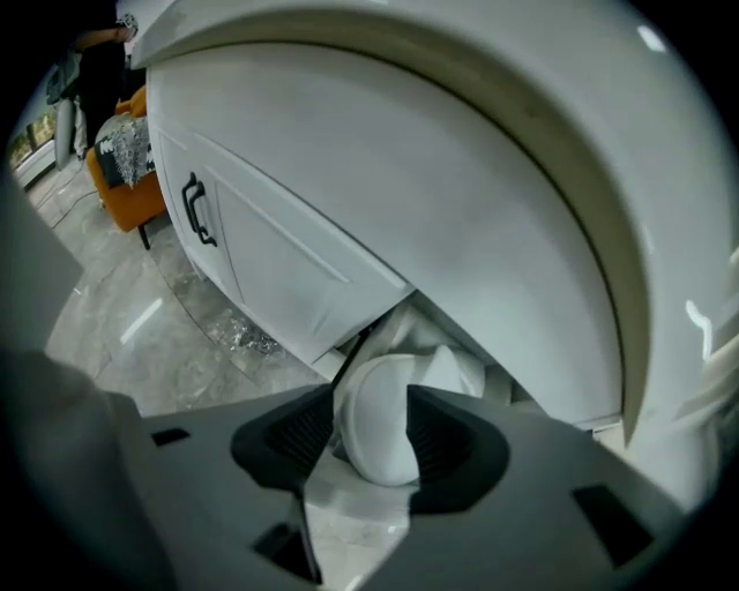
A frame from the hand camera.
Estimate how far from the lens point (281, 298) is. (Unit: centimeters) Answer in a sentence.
Point (281, 298) sits 23.3 cm from the camera.
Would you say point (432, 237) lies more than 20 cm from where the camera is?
Nope
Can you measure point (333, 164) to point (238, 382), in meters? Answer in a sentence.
From point (333, 164) to point (238, 382) it is 0.778 m.
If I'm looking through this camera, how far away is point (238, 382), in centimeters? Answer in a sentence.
The camera sees point (238, 382) at a depth of 54.1 cm.
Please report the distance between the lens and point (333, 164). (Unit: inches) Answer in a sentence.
In this image, the depth of point (333, 164) is roughly 3.1 in.
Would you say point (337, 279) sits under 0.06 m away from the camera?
Nope
